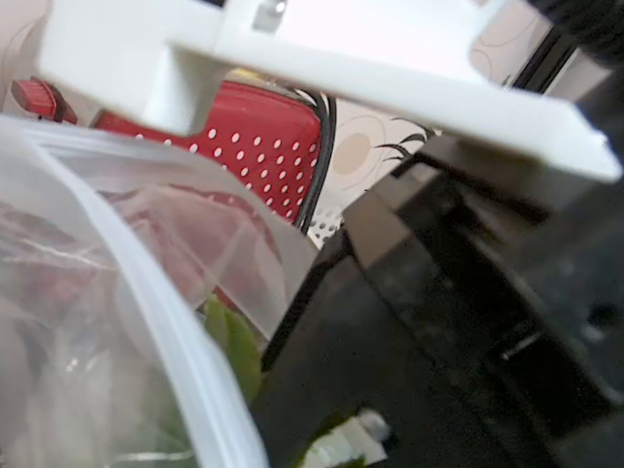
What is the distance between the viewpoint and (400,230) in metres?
0.109

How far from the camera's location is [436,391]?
104 mm

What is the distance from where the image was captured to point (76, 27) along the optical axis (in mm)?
98

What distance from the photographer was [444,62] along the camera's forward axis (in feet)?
0.340

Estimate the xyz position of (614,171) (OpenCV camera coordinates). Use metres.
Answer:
(0.038, -0.007, 0.098)

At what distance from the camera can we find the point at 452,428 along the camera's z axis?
0.346 ft

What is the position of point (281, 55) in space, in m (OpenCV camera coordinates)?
(-0.006, -0.025, 0.098)

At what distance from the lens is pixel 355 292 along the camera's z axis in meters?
0.104

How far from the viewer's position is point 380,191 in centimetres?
13.9

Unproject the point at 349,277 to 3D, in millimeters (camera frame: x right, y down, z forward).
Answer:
(5, 7, 107)

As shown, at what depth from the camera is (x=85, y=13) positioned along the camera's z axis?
0.319 feet

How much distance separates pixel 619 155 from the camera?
101 millimetres
